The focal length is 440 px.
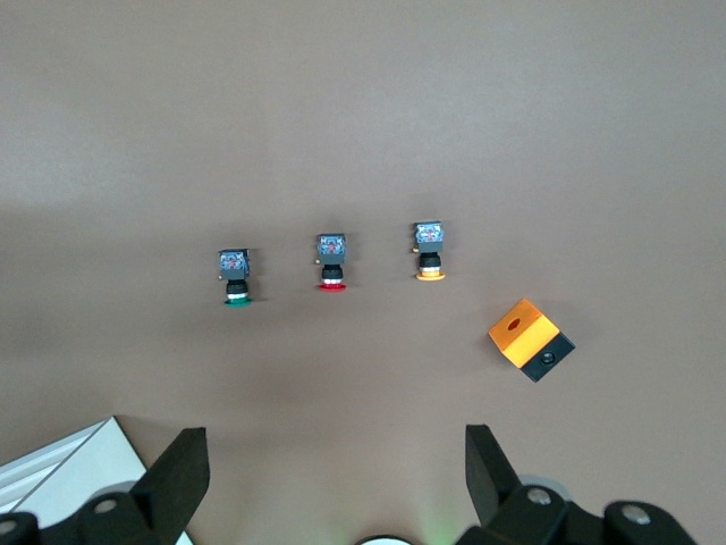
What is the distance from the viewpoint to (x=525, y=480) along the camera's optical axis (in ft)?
2.297

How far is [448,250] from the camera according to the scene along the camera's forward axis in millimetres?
611

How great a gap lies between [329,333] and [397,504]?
1.045 feet

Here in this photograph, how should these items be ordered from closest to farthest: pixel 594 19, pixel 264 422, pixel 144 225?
1. pixel 594 19
2. pixel 144 225
3. pixel 264 422

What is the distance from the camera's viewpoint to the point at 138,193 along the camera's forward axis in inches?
23.57

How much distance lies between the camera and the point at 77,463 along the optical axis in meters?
0.579

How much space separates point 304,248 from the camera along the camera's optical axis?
61.4 centimetres

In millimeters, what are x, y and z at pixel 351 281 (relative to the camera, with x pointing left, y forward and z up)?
(21, 624, -10)

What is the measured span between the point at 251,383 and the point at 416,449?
278mm

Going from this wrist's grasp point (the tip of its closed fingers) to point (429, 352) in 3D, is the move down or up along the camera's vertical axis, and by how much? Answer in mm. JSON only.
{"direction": "down", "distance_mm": 56}

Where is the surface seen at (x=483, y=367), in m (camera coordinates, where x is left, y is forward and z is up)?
(-0.176, 0.653, -0.138)

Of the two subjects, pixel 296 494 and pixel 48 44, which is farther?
pixel 296 494

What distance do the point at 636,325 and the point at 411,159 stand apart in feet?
1.333

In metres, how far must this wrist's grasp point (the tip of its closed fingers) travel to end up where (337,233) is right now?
0.458

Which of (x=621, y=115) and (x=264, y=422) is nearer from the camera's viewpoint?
(x=621, y=115)

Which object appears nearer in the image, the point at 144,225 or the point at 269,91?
the point at 269,91

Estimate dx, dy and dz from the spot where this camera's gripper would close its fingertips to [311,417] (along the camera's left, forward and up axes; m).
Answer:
(0.073, 0.513, -0.161)

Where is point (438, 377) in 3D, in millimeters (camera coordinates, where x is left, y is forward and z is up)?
(-109, 658, -155)

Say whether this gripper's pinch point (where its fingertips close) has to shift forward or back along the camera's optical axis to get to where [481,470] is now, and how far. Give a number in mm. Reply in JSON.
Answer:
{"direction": "back", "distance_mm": 35}

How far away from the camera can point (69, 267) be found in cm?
62.4

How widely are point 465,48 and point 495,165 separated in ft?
0.493

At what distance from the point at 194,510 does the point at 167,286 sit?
1.796 ft

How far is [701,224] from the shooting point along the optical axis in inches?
23.41

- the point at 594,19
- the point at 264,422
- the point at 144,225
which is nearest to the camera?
the point at 594,19

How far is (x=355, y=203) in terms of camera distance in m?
0.597

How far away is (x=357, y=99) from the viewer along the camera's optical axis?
564 millimetres

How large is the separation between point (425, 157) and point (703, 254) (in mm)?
412
